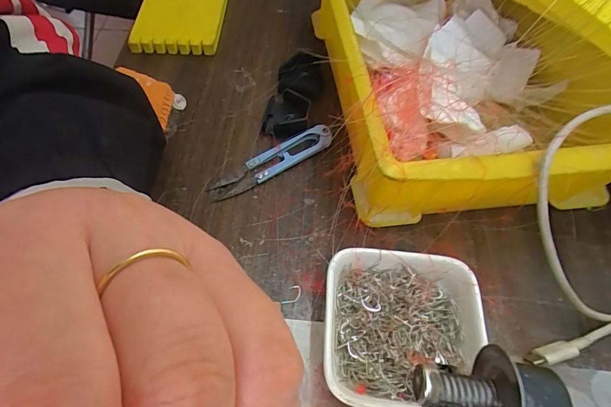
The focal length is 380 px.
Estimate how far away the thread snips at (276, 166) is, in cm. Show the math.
Opposite edges: (210, 191), (330, 129)
Physical span ≈ 10.2 cm
Span in pixels = √((330 - 210)² + (191 - 129)²) = 135 px
Depth = focal length · physical span / span in pixels = 380 · 10.2 / 135 = 28.7 cm
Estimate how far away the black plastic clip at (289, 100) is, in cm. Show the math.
Opposite edges: (309, 52), (279, 140)
Physical span ≈ 7.6 cm
Span in pixels = √((309 - 279)² + (140 - 52)²) = 93 px
Depth = focal length · physical span / span in pixels = 380 · 7.6 / 93 = 31.1 cm
